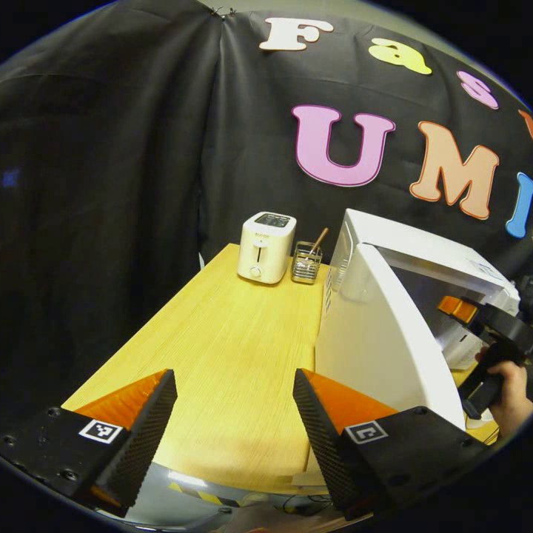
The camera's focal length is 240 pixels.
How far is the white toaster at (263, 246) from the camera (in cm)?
63.1
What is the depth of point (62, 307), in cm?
41.6
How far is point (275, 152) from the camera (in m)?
0.705
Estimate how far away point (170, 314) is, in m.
0.481
